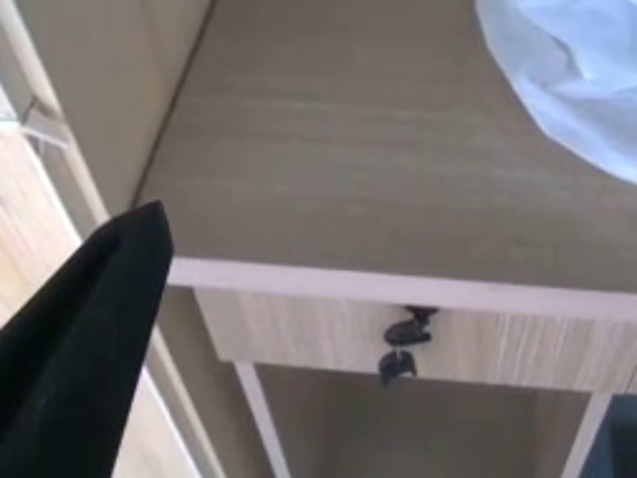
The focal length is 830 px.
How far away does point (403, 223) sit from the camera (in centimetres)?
48.5

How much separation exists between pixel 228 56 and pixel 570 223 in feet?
0.860

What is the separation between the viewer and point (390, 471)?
987 millimetres

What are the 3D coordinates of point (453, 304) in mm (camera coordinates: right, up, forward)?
(79, -38, 465)

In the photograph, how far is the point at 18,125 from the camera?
1.308ft

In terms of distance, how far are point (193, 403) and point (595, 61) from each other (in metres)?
0.387

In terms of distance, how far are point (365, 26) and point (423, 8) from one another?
0.047 m

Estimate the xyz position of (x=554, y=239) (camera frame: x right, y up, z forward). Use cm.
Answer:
(14.0, -0.1, 47.1)

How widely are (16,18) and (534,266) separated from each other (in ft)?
0.946

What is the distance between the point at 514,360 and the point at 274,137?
213mm

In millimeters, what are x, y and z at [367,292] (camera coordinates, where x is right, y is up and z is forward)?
(30, -31, 472)

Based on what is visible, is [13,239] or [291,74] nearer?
[13,239]

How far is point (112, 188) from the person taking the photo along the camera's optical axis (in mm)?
479

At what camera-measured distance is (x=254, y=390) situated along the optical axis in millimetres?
666

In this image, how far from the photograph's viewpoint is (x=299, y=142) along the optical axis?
1.739ft

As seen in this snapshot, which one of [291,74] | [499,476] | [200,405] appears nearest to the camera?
[291,74]

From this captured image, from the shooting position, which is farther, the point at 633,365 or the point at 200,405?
the point at 200,405

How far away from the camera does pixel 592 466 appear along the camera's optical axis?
109.2 cm

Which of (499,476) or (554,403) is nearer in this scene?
(554,403)

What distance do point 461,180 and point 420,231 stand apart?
0.153 feet

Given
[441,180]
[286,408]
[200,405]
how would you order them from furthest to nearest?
[286,408] > [200,405] > [441,180]

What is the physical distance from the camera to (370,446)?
1.006 meters

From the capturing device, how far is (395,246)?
476mm
